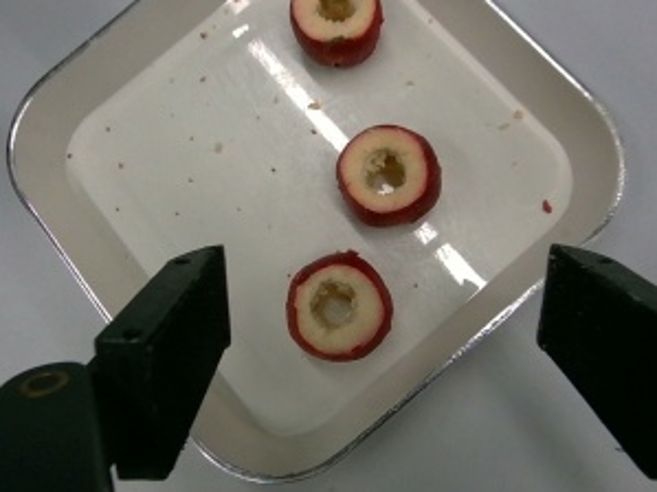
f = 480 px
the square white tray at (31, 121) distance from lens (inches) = 6
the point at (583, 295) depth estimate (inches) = 3
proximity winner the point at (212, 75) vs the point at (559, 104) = point at (559, 104)
